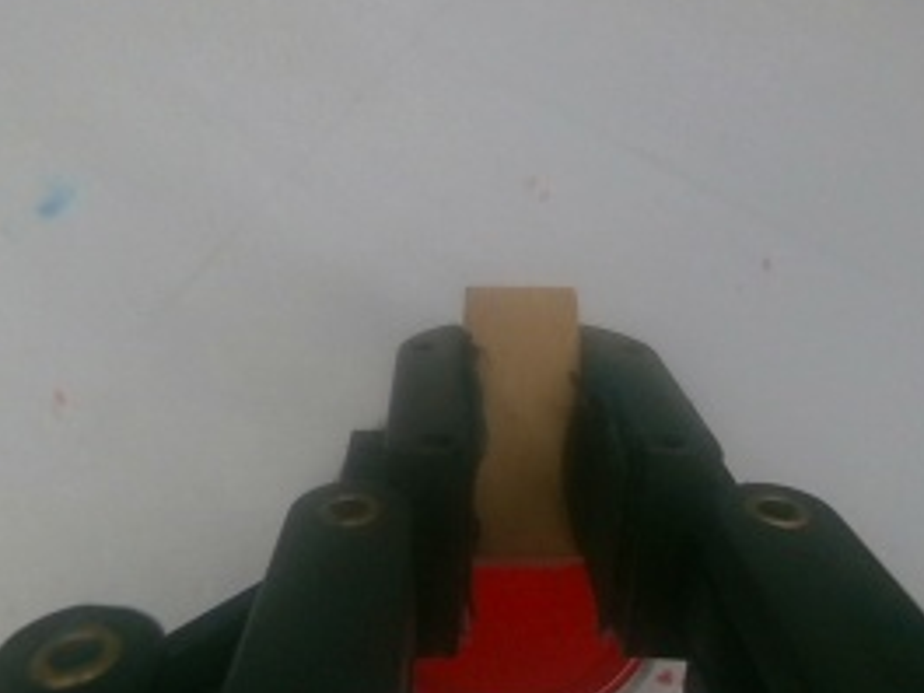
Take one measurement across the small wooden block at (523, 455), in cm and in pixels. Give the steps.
Physical span ≈ 3.6 cm
Edge pixels: (523, 288), (523, 561)
Span in the image = 561 - 288 = 273 px
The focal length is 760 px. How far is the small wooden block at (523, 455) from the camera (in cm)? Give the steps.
Depth = focal length × physical span / span in the image = 760 × 3.6 / 273 = 10.0 cm
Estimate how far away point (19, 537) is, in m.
0.173
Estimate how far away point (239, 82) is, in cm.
24.1
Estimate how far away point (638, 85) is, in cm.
26.4
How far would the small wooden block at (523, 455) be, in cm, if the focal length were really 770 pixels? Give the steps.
Depth = focal length × physical span / span in the image = 770 × 3.6 / 273 = 10.2 cm
